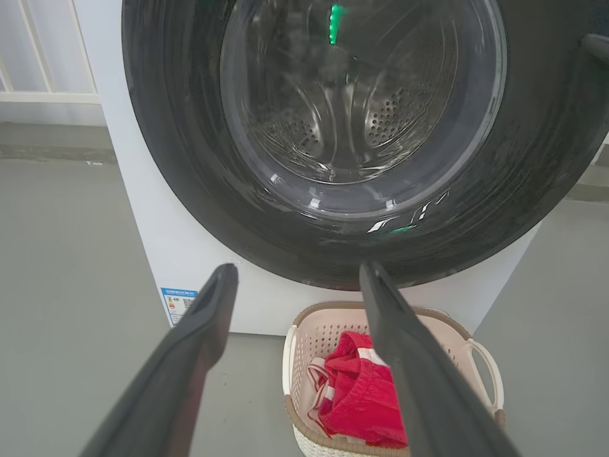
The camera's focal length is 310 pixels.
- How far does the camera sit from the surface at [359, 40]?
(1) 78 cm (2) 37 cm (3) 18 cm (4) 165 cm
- 2
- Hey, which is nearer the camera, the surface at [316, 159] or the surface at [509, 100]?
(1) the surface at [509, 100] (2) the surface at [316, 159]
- 1
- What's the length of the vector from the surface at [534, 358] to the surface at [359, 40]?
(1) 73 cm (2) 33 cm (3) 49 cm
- 1
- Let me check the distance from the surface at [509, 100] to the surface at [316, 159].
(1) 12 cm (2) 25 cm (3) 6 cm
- 2
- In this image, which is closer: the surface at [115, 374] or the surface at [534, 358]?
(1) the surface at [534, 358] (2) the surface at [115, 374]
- 2
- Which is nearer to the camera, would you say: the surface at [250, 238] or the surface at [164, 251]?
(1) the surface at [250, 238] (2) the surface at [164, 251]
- 1
